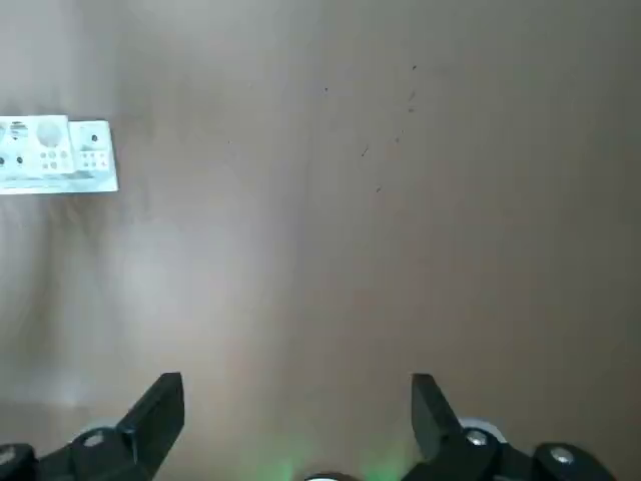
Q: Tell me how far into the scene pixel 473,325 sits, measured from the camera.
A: 601 mm
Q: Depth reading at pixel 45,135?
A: 462 mm
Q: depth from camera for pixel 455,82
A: 522 mm
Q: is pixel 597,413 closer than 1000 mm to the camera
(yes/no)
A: yes
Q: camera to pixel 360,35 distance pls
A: 513 mm
